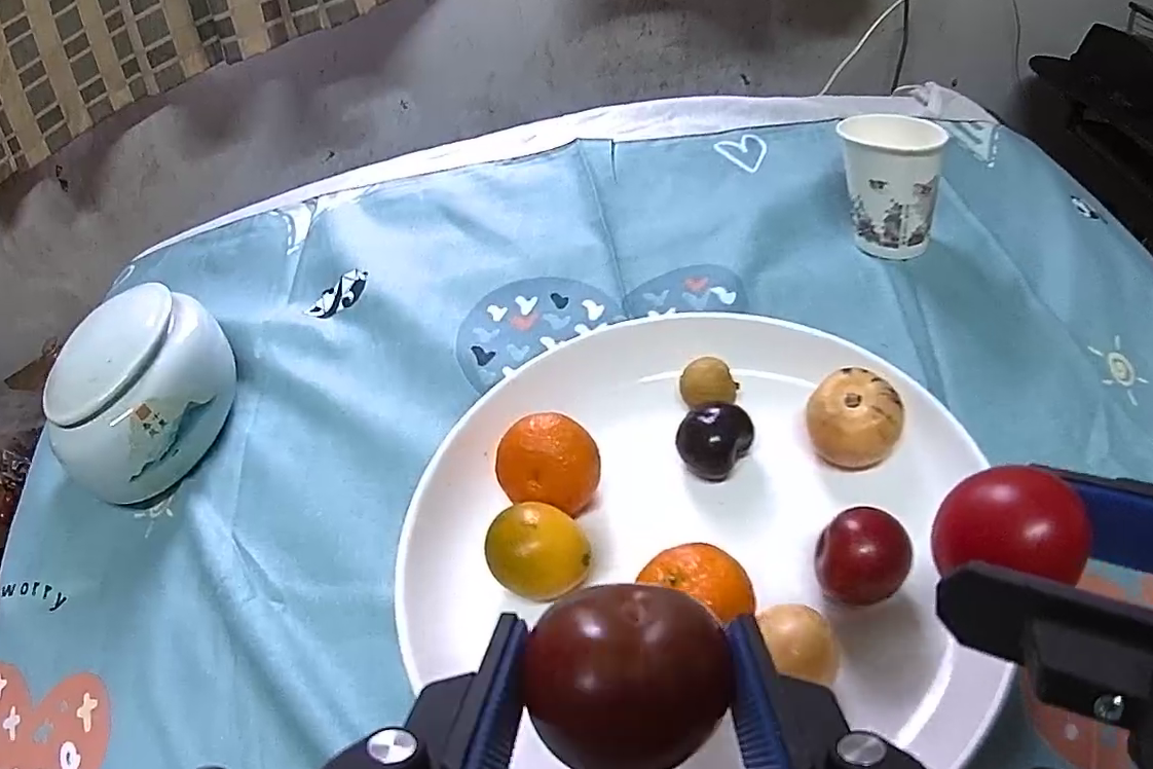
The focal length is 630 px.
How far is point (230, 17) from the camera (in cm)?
49.8
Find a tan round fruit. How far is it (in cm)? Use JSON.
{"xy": [855, 411], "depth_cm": 26.4}
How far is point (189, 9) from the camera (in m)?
0.508
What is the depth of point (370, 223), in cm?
42.5
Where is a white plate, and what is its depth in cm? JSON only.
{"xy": [906, 685], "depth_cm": 22.0}
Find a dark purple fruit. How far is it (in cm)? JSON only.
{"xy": [717, 434], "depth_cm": 27.1}
